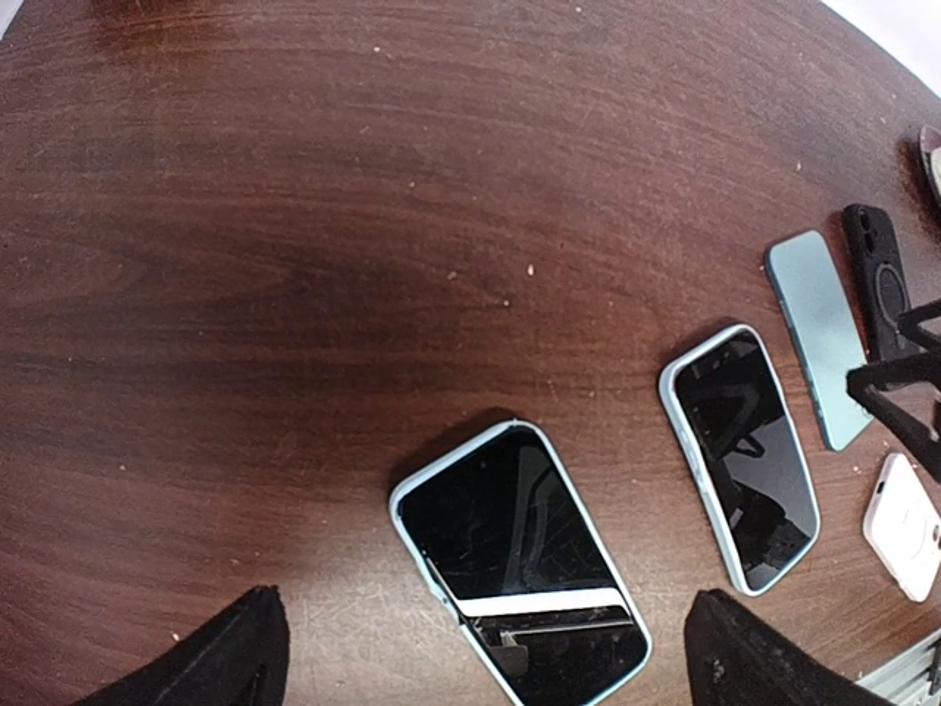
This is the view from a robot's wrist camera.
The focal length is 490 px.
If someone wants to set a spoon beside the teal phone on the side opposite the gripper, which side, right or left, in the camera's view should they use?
right
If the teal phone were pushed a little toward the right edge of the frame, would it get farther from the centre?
yes
